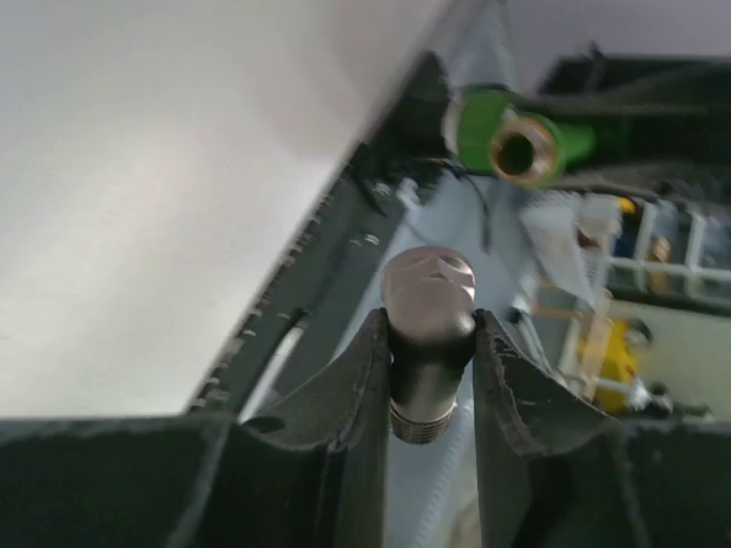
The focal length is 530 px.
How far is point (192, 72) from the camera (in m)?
0.364
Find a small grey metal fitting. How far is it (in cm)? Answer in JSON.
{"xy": [428, 274], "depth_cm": 13.4}
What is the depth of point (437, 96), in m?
0.626
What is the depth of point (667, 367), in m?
4.454
